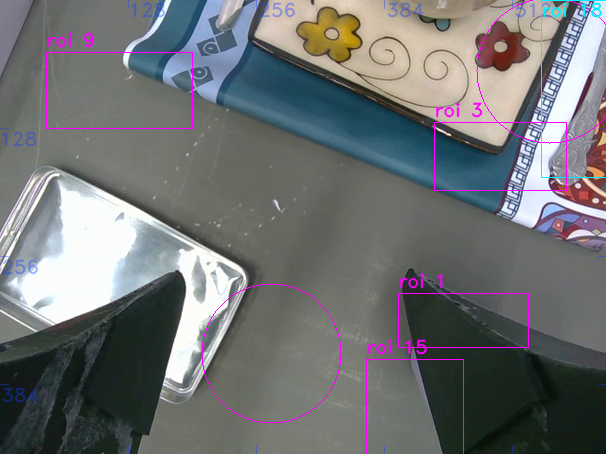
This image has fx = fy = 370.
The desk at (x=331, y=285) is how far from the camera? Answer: 293 mm
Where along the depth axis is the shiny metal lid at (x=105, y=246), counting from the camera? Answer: 296 mm
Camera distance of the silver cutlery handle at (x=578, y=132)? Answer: 285 mm
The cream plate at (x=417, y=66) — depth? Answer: 282 mm
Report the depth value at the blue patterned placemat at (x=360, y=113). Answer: 288 mm
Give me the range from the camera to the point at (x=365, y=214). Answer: 294 mm
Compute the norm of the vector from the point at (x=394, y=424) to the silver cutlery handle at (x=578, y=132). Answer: 269 mm
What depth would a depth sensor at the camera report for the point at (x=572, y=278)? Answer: 288 mm
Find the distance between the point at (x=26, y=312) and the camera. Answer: 296 mm
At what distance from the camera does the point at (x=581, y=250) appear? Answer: 287 mm
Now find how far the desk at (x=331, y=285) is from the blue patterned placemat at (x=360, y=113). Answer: 136 mm
